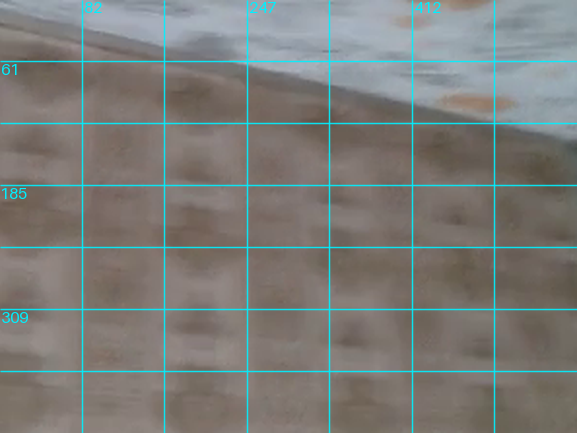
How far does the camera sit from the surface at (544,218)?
Along the camera's viewing axis, the surface at (544,218) is 85.3 centimeters out.
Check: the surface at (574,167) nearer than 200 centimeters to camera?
Yes.
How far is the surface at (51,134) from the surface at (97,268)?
The actual distance between the surface at (51,134) and the surface at (97,268) is close to 12.1 centimeters.
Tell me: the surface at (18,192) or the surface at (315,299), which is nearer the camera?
Of the surface at (315,299) and the surface at (18,192), the one nearer the lens is the surface at (18,192).
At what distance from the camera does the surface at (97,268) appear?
From the viewpoint of this photo, the surface at (97,268) is 59.0 centimeters away.
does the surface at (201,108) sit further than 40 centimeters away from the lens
Yes.
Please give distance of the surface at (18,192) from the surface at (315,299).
The distance separating the surface at (18,192) and the surface at (315,299) is roughly 26.5 centimeters.
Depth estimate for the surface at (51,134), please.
The camera is separated from the surface at (51,134) by 61.5 centimeters.
